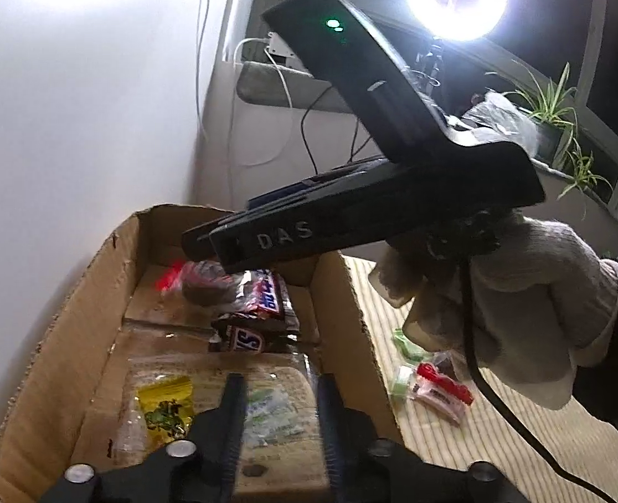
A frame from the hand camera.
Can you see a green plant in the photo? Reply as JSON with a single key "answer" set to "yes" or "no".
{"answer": "yes"}
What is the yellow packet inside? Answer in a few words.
The cardboard box
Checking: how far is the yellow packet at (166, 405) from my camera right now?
around 133 mm
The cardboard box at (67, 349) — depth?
around 144 mm
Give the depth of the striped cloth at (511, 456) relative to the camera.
around 201 mm
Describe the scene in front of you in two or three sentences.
An open cardboard box holding several wrapped packets stands beside a white surface, with more small packets lying on a striped cloth to its right. A gloved hand and a black device marked "DAS" are above the cloth and box. A bright light and a green plant are in the background.
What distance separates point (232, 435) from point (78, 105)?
around 216 mm
